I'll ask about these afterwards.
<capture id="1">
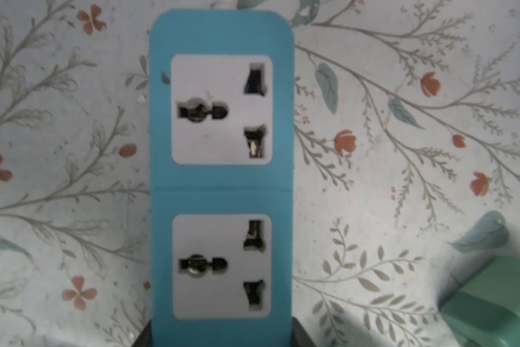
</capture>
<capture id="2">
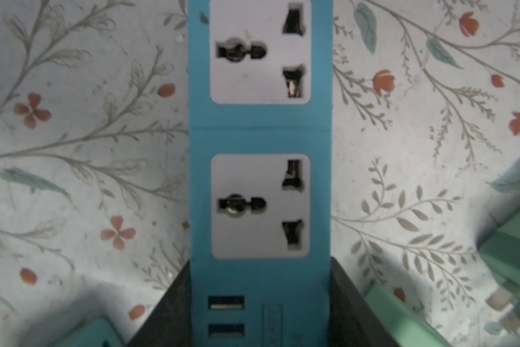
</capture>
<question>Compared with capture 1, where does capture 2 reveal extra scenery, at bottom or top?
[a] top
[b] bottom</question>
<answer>b</answer>
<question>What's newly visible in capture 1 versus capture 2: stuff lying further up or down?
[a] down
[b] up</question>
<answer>b</answer>
